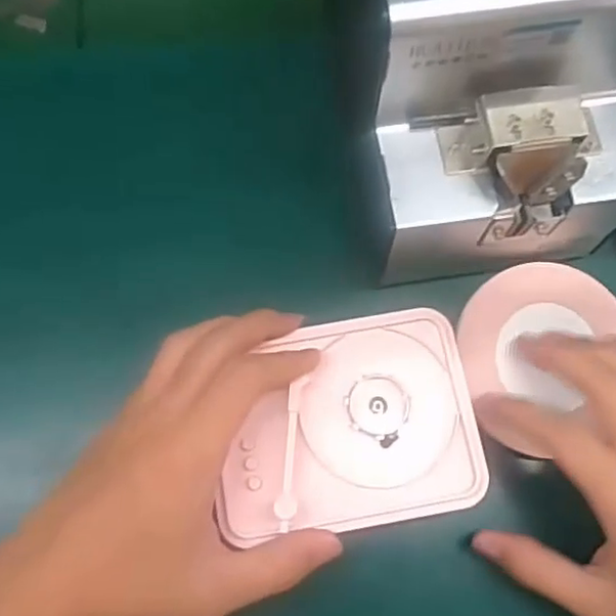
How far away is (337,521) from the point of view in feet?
0.977

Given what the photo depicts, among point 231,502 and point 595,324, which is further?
point 595,324

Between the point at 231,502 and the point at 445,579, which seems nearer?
the point at 231,502

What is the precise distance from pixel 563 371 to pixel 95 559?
227 mm

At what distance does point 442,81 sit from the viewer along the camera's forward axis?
30.8 cm

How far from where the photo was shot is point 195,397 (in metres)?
0.282

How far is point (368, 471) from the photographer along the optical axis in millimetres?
304

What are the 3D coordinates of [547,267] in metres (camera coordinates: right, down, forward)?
(0.129, -0.022, 0.348)

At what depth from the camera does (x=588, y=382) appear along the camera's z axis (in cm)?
30.4

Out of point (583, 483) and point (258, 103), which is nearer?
point (583, 483)

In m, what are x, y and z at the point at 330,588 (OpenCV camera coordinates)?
(0.011, 0.142, 0.327)

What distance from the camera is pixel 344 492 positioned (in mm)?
301

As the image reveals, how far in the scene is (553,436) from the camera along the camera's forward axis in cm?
29.6

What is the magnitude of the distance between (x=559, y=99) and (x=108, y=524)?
0.269 meters

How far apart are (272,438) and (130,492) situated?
0.224ft

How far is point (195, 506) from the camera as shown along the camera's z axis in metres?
0.270

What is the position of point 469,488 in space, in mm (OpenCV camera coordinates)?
(75, 84, 301)

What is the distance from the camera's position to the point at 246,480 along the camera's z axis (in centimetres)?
30.0

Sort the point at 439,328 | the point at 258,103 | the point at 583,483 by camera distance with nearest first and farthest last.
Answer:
the point at 583,483, the point at 439,328, the point at 258,103

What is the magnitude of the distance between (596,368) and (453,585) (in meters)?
0.130

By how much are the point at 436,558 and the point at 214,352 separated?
0.157 m

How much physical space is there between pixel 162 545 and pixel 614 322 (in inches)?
10.15

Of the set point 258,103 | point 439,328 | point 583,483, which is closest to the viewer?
point 583,483
